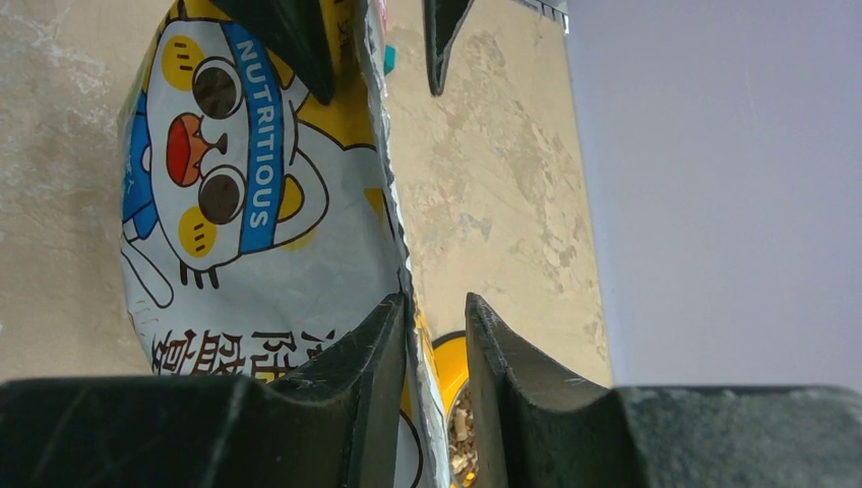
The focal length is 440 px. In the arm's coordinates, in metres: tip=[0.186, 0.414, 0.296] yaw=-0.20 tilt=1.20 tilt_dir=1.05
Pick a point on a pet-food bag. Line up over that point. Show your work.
Pet-food bag: pixel (264, 248)
Where the gripper would land: (217, 355)
Offset right in the image ≈ -0.037 m, ignoring height (the point only appears right of the landing spot because of the viewpoint)
Offset up in the image ≈ 0.035 m
Image right, in the arm's axes = (cos(yaw), sin(yaw)) = (cos(-0.20), sin(-0.20)) = (0.980, -0.199)
Image up, in the arm's axes = (-sin(yaw), cos(yaw)) = (0.199, 0.980)
Move = offset right × image right + offset up × image up = -0.037 × (0.980, -0.199) + 0.035 × (0.199, 0.980) = (-0.029, 0.042) m
New position = tip + move = (0.186, 0.414) + (-0.029, 0.042) = (0.157, 0.456) m
Length of the move = √((-0.029)² + 0.042²) = 0.051 m
Lined up before the move (within 0.02 m)? 0.051 ≥ 0.02, so no
